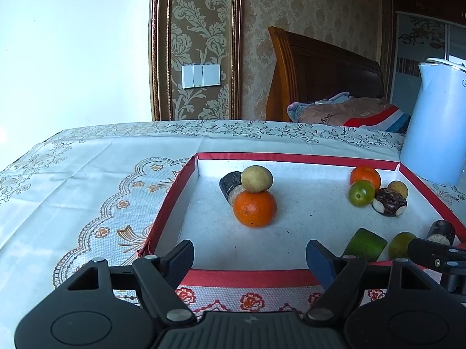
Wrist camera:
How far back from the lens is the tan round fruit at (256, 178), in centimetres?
22.6 centimetres or so.
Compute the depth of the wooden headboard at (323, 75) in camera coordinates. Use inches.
Somewhere near 53.0 inches.
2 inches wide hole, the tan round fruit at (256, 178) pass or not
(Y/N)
Y
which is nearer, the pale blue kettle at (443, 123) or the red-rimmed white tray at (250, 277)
The red-rimmed white tray sits closer.
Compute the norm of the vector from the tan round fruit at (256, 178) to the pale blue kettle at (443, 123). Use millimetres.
I'd say 373 millimetres.
